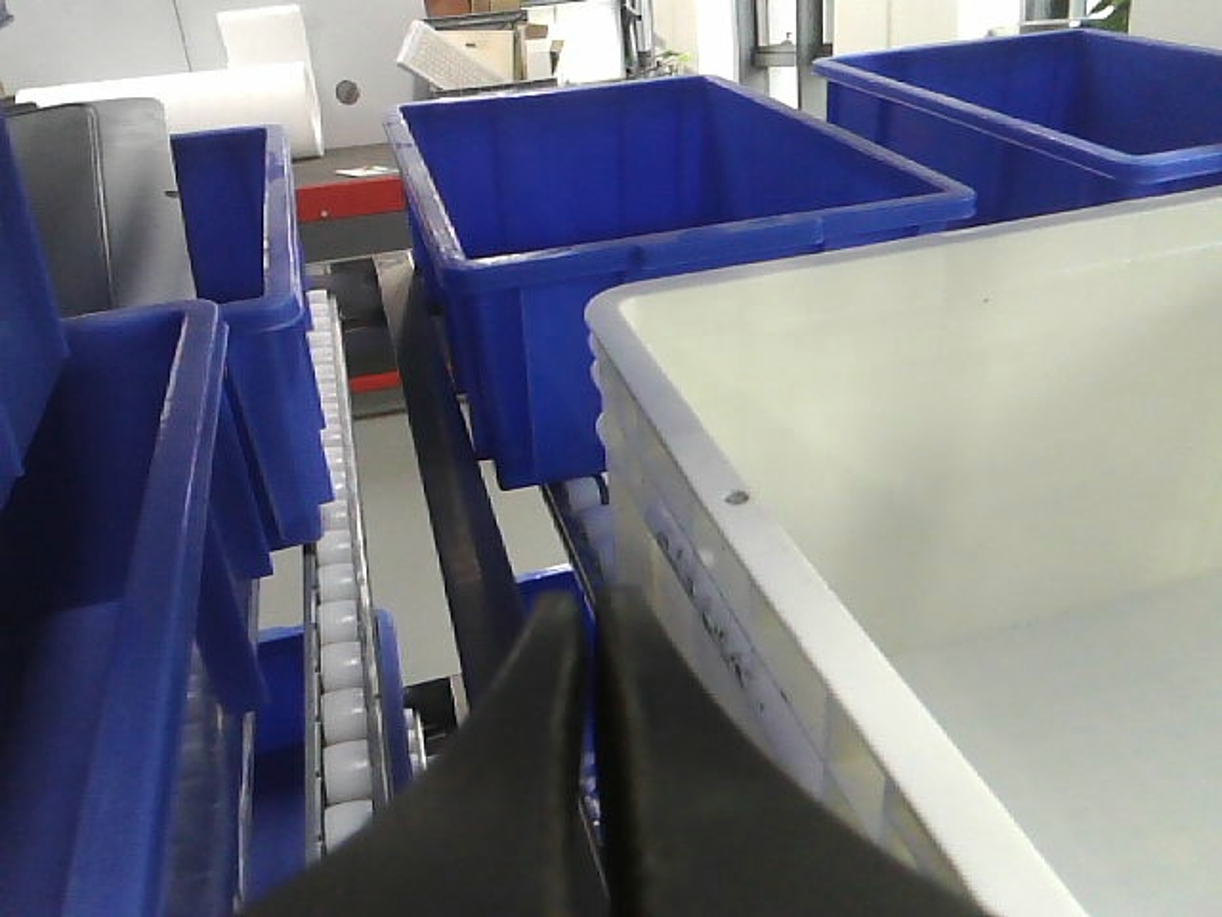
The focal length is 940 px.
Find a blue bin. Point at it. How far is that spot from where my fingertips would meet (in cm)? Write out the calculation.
Where the fingertips would meet: at (589, 656), depth ≈ 12.0 cm
Blue bin: at (548, 199), depth ≈ 100.5 cm
Ahead = object depth - fingertip depth = 100.5 - 12.0 = 88.5 cm
Right of the fingertips ≈ -4.2 cm
Down from the fingertips ≈ -26.5 cm
Distance = sqrt(ahead^2 + right^2 + down^2) = sqrt(88.5^2 + (-4.2)^2 + (-26.5)^2) = 92.5 cm
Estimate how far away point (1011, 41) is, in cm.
104.5
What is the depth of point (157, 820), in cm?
22.2
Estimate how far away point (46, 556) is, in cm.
51.0
